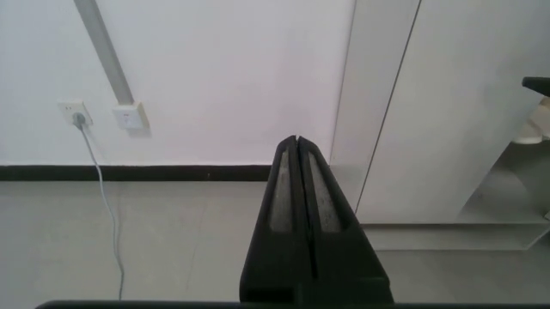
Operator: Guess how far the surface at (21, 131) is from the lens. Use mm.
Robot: 740 mm.
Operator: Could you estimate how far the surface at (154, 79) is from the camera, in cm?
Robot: 65.2 cm.
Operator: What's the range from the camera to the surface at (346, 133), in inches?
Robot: 24.4 in.
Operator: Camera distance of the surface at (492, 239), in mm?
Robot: 750 mm.
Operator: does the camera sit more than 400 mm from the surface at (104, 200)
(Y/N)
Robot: Y.
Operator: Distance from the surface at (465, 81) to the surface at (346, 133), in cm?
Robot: 25.9 cm.
